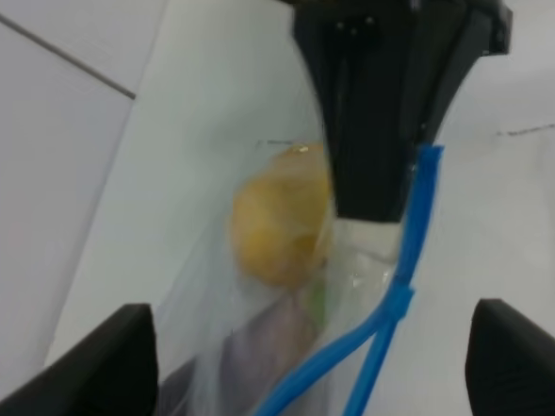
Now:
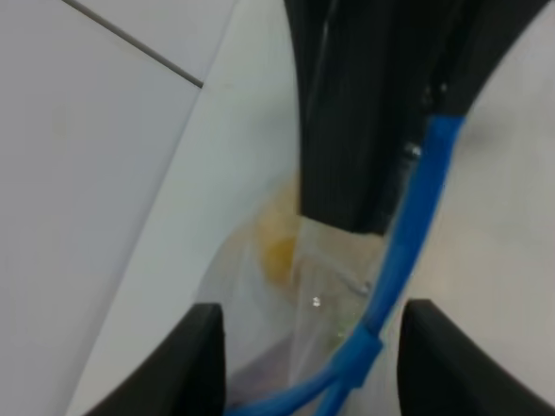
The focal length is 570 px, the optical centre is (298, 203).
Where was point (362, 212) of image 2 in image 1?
[380, 209]
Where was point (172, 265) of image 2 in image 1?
[127, 259]
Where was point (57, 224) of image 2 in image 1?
[8, 228]
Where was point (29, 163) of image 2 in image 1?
out of view
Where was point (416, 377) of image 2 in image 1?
on the gripper
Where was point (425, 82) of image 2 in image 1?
[413, 125]
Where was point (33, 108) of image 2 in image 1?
out of view
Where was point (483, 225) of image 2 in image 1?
hidden
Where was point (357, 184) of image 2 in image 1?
[375, 191]
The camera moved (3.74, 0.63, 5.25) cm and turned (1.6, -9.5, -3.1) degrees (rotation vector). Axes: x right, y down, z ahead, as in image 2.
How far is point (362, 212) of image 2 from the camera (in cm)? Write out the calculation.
In image 1: (380, 209)
Lens distortion: small
Without the rotation = (380, 209) rotated by (-1.6, 9.5, 3.1) degrees = (479, 233)
Parallax in x = 479 - 362 = 117 px
Pixels from centre = 479 - 298 = 181 px
Depth = (focal length * move right - pixels from centre * move ahead) / parallax = (570 * 3.74 - 181 * 5.25) / 117 = (2131.8 - 950.25) / 117 = 1181.55 / 117 = 10.1 cm
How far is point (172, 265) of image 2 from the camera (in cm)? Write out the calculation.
In image 1: (127, 259)
Lens distortion: small
Without the rotation = (127, 259) rotated by (-1.6, 9.5, 3.1) degrees = (223, 266)
Parallax in x = 223 - 172 = 51 px
Pixels from centre = 223 - 298 = -75 px
Depth = (focal length * move right - pixels from centre * move ahead) / parallax = (570 * 3.74 - (-75) * 5.25) / 51 = (2131.8 - (-393.75)) / 51 = 2525.55 / 51 = 49.5 cm
